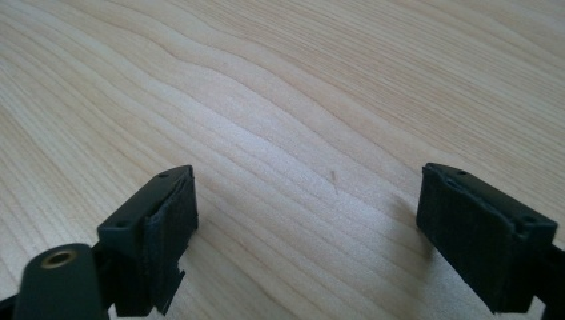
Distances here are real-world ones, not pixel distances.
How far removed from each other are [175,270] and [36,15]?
0.567ft

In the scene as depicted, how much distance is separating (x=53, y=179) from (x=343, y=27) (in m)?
0.150

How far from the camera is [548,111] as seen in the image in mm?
127

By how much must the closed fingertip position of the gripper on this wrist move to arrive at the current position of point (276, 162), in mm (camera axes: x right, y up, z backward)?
(-11, 6, -2)

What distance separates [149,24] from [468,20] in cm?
17.3

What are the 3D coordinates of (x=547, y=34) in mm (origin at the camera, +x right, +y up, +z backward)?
(140, 66, -153)

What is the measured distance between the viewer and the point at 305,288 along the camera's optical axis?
92 mm

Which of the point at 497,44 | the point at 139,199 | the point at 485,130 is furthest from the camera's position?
the point at 497,44

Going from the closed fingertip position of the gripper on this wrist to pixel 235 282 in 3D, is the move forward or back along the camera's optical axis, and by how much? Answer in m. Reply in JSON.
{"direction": "back", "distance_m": 0.019}

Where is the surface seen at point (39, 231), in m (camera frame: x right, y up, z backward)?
(-0.085, -0.025, -0.100)

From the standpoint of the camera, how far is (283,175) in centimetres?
11.1

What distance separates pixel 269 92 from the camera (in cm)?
13.1

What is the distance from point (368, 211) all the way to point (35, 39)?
182mm

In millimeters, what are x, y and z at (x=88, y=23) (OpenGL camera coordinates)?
(-104, 73, -154)

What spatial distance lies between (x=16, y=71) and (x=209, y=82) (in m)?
0.093

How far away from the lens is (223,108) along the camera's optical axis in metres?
0.127

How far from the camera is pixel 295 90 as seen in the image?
132 mm

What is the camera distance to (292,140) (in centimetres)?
11.9

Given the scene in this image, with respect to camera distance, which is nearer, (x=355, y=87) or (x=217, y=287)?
(x=217, y=287)

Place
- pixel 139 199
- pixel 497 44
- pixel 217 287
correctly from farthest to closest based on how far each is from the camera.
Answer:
1. pixel 497 44
2. pixel 217 287
3. pixel 139 199

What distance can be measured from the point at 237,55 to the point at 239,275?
0.102 metres

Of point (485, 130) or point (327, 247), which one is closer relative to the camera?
point (327, 247)

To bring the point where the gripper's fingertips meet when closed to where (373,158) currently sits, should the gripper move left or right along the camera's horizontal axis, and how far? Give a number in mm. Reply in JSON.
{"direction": "right", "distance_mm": 28}

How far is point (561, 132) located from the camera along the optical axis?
12.2cm

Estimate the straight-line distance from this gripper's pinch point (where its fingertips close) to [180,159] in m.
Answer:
0.049

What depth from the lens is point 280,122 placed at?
12.3cm

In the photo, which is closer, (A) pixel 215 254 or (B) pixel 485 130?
(A) pixel 215 254
